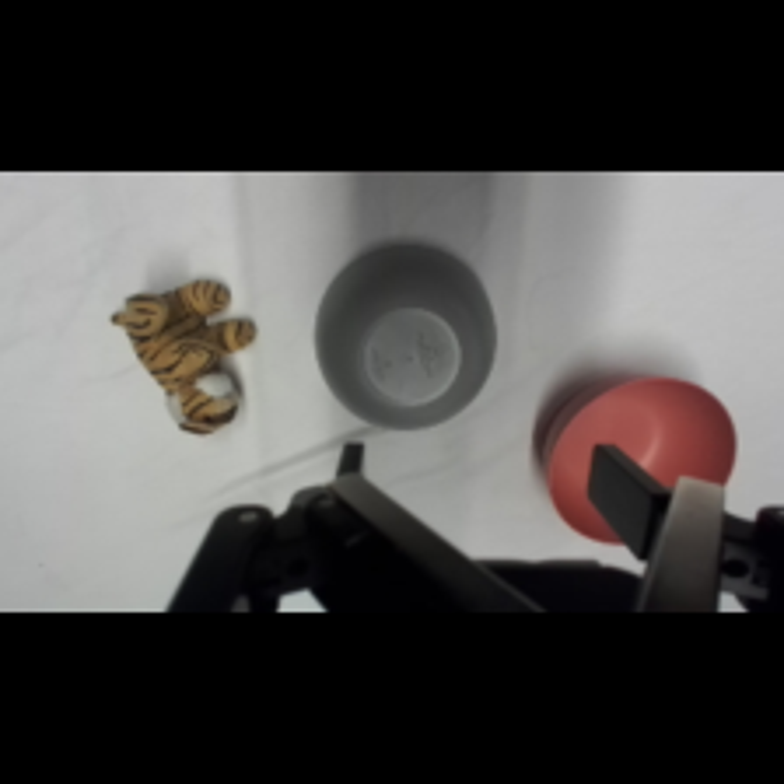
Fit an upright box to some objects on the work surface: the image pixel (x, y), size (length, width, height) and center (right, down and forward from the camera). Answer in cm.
gray bowl: [407, 337], [15.9, 15.6, 6.4], [1.2, -5.0, 38.4] cm
tiger plush toy: [173, 337], [12.5, 8.4, 7.3], [-16.8, -3.1, 37.8] cm

